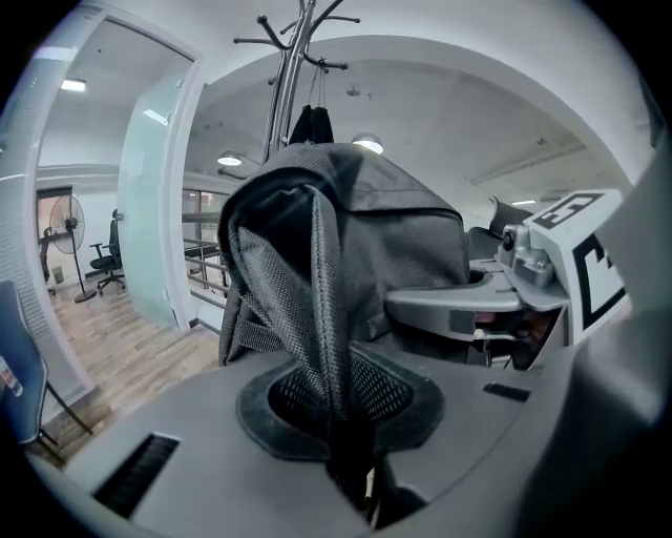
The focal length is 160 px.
[request] What is the depth value of the point at [215, 306]? Answer in m. No need to be exact.
[reply] about 1.19 m
[request] What is the depth value of the point at [460, 336]? Answer in m. No need to be exact.
[reply] about 0.08 m
[request] What is the depth value of the point at [460, 177]? Answer in m. No need to be exact.
[reply] about 4.02 m
